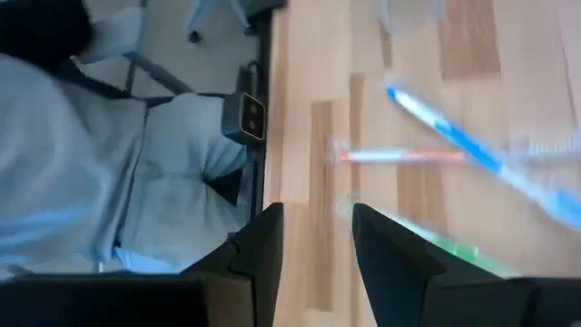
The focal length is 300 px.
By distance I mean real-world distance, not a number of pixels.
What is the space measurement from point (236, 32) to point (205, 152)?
1.11 metres

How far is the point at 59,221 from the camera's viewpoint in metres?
0.61

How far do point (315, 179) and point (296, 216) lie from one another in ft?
0.14

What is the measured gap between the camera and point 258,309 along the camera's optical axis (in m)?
0.06

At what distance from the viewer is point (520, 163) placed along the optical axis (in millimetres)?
235

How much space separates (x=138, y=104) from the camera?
2.512 feet

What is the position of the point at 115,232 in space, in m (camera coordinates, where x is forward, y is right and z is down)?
(0.671, -0.401, 0.157)

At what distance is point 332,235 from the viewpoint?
0.29 m

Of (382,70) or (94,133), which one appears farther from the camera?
(94,133)

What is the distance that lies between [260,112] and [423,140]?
6.75 inches

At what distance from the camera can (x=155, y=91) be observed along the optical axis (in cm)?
153.2

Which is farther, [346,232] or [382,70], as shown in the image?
[382,70]

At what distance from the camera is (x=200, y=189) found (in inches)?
25.95

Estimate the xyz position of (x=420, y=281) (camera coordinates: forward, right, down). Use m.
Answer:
(0.060, 0.027, 0.024)

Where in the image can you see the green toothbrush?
(427,237)

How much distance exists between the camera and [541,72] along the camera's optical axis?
24.3 cm
